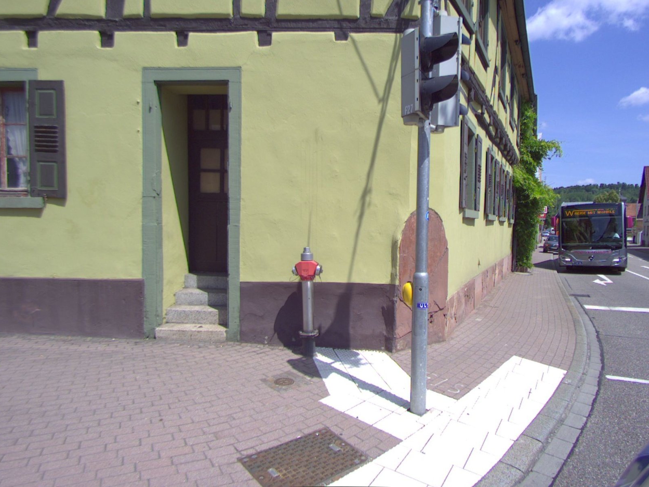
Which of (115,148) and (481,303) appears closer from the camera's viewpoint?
(115,148)

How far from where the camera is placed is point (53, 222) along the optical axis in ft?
17.1

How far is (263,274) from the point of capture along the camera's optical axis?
5009 mm

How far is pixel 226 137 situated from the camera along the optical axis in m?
5.05

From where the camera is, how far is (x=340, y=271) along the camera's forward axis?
16.2 feet

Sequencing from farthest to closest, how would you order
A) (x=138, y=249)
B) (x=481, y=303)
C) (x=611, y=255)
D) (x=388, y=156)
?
(x=611, y=255) > (x=481, y=303) > (x=138, y=249) > (x=388, y=156)

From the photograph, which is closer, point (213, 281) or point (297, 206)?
point (297, 206)

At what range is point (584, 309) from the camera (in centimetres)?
824

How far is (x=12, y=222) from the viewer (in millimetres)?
5233

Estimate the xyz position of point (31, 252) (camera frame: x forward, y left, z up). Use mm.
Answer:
(5240, 3693, -109)

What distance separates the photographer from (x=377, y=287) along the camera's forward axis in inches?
192

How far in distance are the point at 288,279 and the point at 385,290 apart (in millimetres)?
1198

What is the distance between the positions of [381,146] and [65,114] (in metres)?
3.92

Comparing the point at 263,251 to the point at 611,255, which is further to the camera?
the point at 611,255

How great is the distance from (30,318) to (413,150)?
5.20 metres

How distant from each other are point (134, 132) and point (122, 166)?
430mm

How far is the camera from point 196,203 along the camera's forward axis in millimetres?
6141

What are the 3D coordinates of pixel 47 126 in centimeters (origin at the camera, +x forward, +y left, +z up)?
(515, 345, 140)

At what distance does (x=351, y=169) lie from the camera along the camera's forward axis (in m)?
4.87

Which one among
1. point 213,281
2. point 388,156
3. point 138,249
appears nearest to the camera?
point 388,156

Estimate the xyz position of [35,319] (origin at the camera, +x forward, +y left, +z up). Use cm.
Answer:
(526, 365, -93)

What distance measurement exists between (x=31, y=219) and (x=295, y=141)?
11.4 ft

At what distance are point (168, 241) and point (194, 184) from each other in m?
1.05
